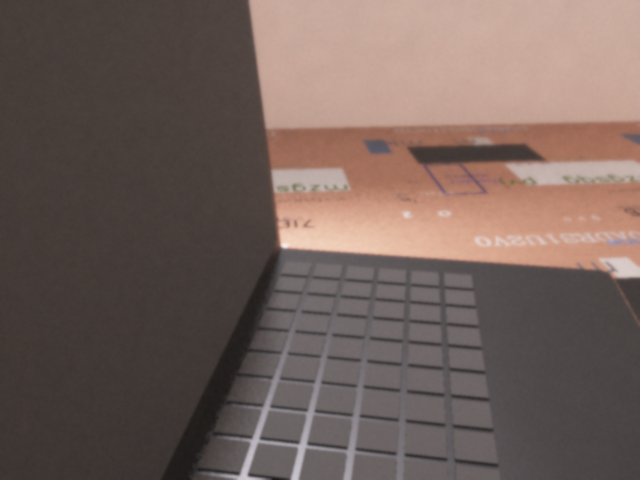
<question>How far into the scene is pixel <208, 370>, counting from the camera?
[A] 14.8 centimeters
[B] 26.8 centimeters</question>
<answer>[B] 26.8 centimeters</answer>
<question>What is the true 3D distance from pixel <454, 409> to pixel <385, 338>?
[A] 3.8 centimeters
[B] 5.7 centimeters
[C] 8.5 centimeters
[D] 2.6 centimeters</question>
<answer>[B] 5.7 centimeters</answer>
<question>Could you estimate how far pixel <295, 300> is from the camera?
[A] 50.0 centimeters
[B] 73.1 centimeters
[C] 34.2 centimeters</question>
<answer>[C] 34.2 centimeters</answer>
<question>Tell me the distance from the viewpoint to pixel <454, 409>.
[A] 5.5 centimeters
[B] 57.5 centimeters
[C] 12.0 centimeters
[D] 26.3 centimeters</question>
<answer>[D] 26.3 centimeters</answer>
<question>Pixel <264, 377> vs pixel <135, 357>, which is nearer the lens?
[A] pixel <264, 377>
[B] pixel <135, 357></question>
<answer>[B] pixel <135, 357></answer>
